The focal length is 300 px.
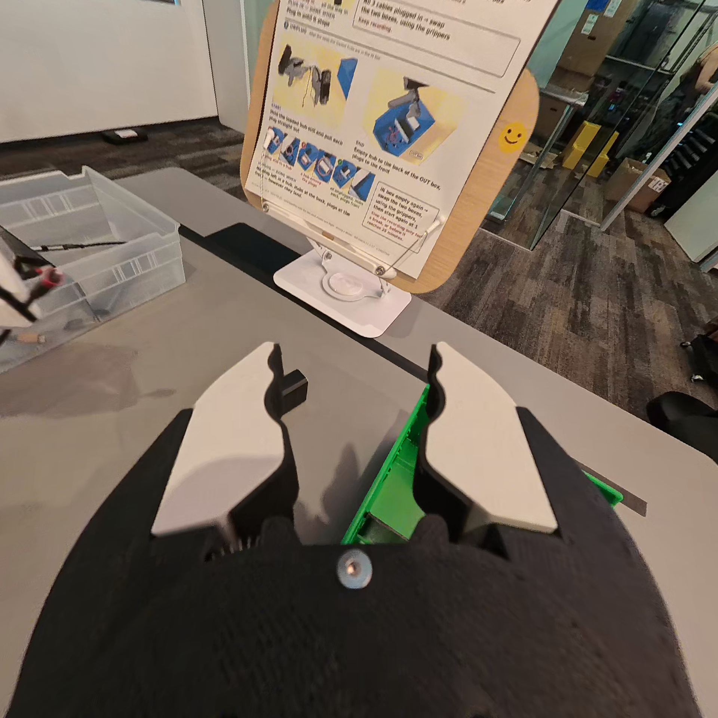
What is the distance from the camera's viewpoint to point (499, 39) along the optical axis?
27.4 cm

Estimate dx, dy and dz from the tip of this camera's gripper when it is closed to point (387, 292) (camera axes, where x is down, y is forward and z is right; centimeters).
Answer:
(-11.6, 41.1, 5.4)

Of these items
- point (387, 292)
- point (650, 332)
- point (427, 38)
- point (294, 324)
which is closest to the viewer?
point (427, 38)

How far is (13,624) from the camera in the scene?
0.234 m

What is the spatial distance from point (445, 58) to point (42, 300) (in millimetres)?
489

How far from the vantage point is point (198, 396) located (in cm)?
37.8

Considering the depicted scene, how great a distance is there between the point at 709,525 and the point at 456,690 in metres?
0.613

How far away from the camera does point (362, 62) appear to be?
1.064ft

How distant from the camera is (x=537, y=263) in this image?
2340mm

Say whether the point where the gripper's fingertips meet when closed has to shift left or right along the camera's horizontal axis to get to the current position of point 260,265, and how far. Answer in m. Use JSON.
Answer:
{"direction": "left", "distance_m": 0.181}

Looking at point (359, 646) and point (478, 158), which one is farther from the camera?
point (478, 158)

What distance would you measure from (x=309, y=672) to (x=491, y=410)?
0.235ft

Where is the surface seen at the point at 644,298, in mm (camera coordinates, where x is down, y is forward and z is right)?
(-465, 2306, 2186)

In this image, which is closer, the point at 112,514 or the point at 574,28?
the point at 112,514

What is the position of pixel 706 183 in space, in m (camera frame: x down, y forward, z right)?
(-1.855, 3.175, 3.668)

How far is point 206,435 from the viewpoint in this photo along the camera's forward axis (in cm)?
8.1

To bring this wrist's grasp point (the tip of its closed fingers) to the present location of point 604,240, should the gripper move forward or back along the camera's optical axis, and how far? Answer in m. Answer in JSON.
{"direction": "forward", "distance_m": 2.761}

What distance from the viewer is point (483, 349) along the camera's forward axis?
0.535 metres

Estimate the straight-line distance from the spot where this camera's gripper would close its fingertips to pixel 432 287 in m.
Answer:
0.265

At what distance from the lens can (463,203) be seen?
333 millimetres

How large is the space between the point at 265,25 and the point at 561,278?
253.0 centimetres

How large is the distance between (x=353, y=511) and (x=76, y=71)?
3268mm

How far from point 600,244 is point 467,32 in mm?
3419

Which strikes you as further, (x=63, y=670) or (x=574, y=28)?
(x=574, y=28)

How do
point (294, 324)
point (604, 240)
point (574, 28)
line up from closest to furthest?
1. point (294, 324)
2. point (604, 240)
3. point (574, 28)

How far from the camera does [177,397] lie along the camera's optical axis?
1.222 feet

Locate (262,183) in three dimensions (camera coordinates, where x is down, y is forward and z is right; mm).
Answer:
(-243, 417, -134)
